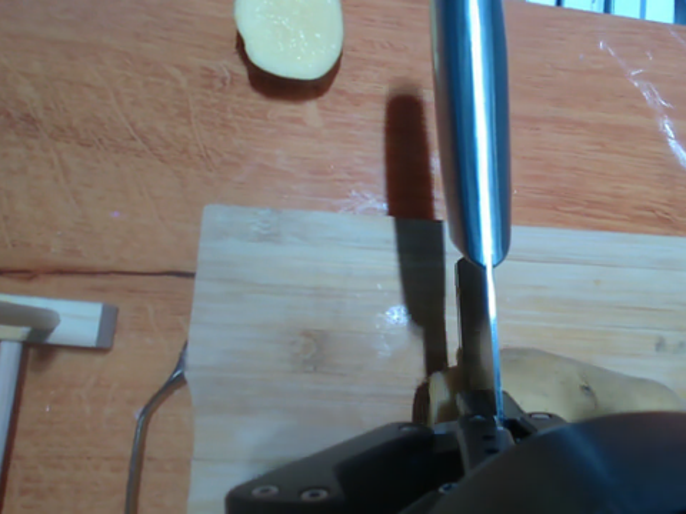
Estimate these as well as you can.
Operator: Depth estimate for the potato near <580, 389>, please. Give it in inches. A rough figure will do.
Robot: 9 in
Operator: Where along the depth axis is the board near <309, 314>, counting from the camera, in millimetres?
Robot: 290 mm
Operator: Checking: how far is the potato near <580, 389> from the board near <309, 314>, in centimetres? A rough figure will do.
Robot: 12 cm
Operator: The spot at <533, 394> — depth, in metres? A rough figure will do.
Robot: 0.23 m
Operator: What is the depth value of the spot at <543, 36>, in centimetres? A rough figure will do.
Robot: 34 cm
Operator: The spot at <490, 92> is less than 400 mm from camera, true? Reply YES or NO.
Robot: YES
